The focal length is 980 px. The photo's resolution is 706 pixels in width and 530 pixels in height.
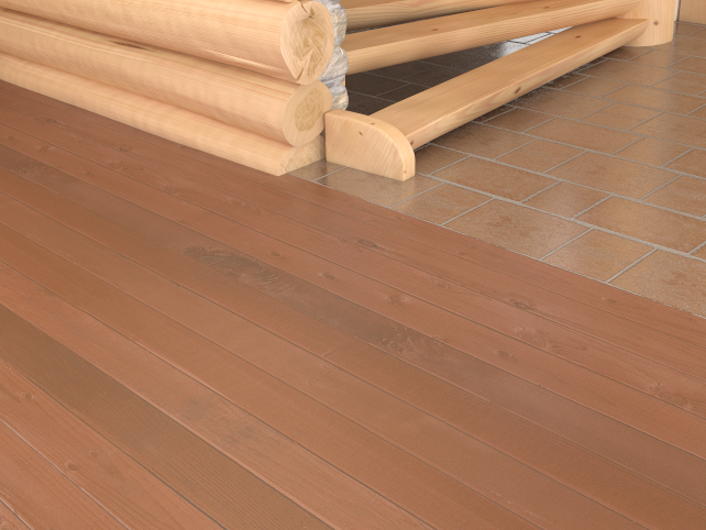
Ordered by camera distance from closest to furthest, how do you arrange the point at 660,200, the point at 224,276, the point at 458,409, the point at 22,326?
the point at 458,409 → the point at 22,326 → the point at 224,276 → the point at 660,200

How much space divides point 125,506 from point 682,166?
3.41 m

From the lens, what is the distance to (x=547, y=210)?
458 centimetres

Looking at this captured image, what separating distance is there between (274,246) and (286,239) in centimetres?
9

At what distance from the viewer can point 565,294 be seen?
153 inches

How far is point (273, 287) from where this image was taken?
13.0 feet

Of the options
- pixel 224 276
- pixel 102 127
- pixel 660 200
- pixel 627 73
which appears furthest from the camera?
pixel 627 73

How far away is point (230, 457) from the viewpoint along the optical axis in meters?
2.99

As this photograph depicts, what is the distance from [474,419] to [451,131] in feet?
8.92

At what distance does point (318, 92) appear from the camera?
197 inches

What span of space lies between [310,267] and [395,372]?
0.85 m

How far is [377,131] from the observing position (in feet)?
16.1

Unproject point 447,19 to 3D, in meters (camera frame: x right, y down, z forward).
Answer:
(0.59, -1.55, 6.14)

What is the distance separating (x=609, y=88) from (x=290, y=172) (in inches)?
91.2

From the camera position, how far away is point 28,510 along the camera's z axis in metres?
2.78

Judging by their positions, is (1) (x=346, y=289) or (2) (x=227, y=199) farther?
(2) (x=227, y=199)

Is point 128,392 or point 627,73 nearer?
point 128,392

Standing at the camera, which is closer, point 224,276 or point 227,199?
point 224,276

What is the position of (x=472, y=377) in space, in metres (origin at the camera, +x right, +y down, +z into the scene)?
(0.40, 0.38, 3.37)

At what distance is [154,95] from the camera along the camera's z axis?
5.66 meters

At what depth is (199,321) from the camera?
372cm

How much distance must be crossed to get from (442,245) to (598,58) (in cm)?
316

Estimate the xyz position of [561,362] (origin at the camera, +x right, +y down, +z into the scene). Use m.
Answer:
(0.71, 0.33, 3.45)
